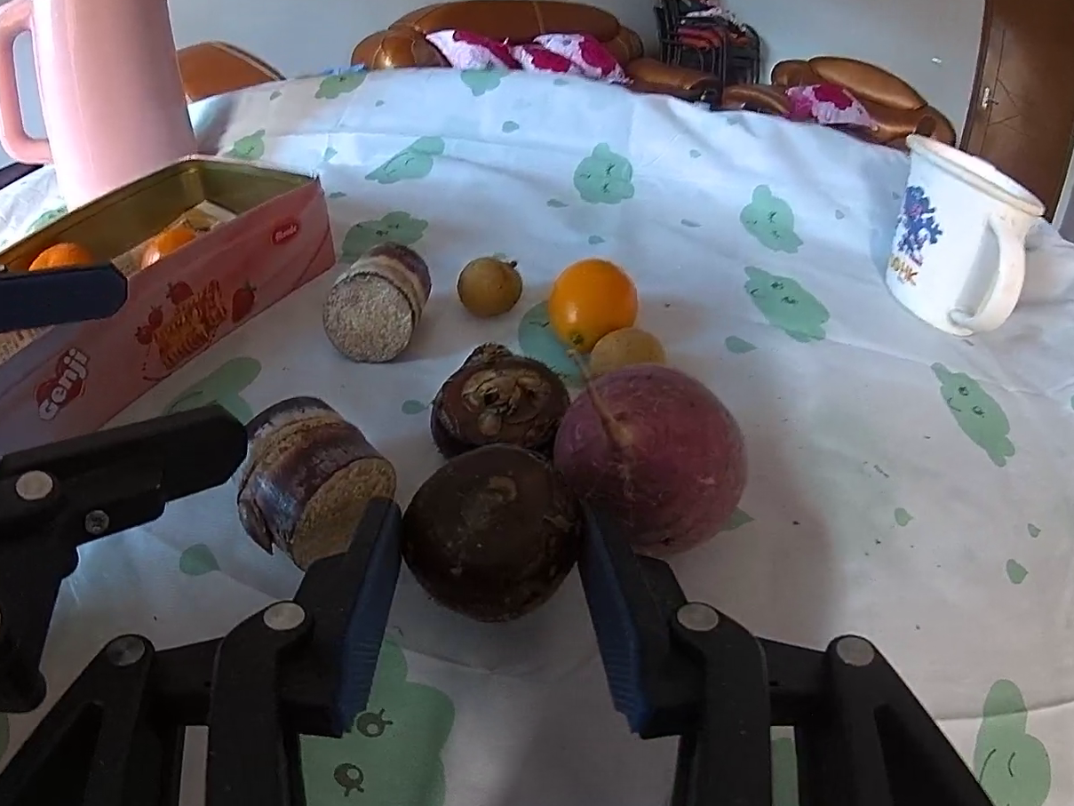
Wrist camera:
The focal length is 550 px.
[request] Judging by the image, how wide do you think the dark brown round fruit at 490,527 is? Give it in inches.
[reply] 1.4in
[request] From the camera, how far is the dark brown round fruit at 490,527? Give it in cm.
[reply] 10.7cm
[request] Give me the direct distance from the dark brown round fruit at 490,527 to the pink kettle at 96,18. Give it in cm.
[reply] 46.5cm
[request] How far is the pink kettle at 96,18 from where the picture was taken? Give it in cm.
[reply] 27.6cm
